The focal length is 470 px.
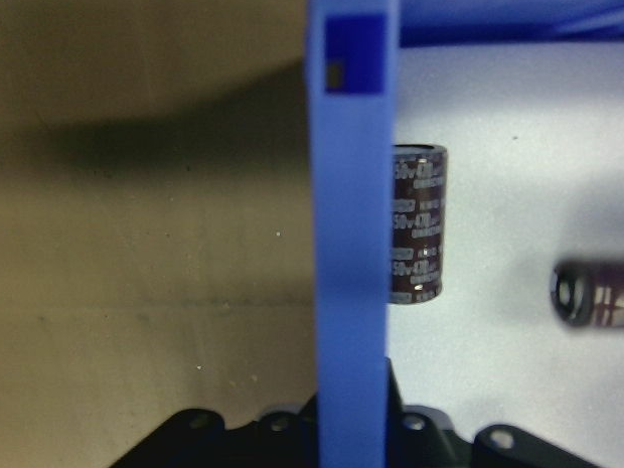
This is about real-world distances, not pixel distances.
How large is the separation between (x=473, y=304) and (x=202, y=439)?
190 mm

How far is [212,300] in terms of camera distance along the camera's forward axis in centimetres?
26.2

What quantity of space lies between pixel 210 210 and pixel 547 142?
170 mm

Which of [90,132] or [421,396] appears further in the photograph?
[421,396]

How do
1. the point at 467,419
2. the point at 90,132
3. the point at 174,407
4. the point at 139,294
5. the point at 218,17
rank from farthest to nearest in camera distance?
1. the point at 174,407
2. the point at 139,294
3. the point at 90,132
4. the point at 218,17
5. the point at 467,419

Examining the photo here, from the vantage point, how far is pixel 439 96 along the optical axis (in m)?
0.22

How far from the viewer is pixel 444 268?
0.818 ft

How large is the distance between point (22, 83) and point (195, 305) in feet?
0.46

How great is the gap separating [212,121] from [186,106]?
0.046ft

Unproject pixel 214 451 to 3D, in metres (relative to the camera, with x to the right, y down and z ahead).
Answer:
(-0.021, 0.048, 0.102)

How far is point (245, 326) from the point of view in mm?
268

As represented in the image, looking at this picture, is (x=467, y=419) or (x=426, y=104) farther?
(x=426, y=104)

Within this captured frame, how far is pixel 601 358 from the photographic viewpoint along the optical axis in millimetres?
269

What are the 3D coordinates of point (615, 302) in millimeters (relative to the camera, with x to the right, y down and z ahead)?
(157, 35, 239)

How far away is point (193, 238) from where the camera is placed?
0.25 meters

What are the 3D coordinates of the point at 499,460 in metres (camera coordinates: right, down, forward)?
(0.040, 0.048, 0.098)

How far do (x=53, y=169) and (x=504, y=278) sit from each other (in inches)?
9.54

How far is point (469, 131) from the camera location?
0.731 feet

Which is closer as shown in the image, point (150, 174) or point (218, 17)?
point (218, 17)

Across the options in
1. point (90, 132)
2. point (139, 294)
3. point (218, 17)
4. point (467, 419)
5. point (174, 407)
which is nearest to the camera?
point (467, 419)

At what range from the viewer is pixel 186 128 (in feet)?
0.74

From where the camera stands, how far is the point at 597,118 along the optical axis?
0.717ft

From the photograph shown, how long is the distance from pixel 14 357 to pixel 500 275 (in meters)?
0.29
